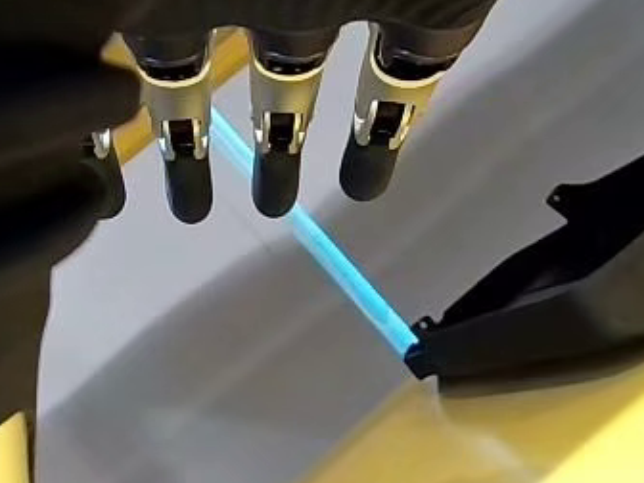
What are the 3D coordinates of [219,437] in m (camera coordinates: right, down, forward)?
(-0.118, 0.228, 0.673)

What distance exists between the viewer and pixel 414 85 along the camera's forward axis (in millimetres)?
147

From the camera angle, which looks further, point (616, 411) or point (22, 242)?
point (616, 411)

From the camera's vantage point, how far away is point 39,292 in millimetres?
60

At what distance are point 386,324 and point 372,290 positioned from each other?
0.145ft

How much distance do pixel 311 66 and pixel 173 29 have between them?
0.246 feet

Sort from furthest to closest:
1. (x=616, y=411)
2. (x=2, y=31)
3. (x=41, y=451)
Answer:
(x=41, y=451) → (x=616, y=411) → (x=2, y=31)

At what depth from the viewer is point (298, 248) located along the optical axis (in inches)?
29.39

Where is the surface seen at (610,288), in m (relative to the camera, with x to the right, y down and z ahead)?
(0.088, 0.015, 0.199)

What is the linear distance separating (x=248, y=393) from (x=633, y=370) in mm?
539

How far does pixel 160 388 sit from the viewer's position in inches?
27.03

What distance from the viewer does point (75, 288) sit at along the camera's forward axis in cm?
71.8

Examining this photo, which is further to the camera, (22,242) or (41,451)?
(41,451)

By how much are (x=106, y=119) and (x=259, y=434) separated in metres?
0.662

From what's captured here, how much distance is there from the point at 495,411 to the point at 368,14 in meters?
0.209

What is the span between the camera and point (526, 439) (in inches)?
8.40

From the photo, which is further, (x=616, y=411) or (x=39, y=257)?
(x=616, y=411)

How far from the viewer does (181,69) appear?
0.148m

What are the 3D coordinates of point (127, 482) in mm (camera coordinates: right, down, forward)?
(-224, 278, 654)

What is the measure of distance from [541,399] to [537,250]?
5.63 inches

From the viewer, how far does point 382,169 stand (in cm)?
17.7

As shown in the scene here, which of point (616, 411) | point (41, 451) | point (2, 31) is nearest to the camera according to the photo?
point (2, 31)

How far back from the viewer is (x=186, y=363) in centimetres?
69.7
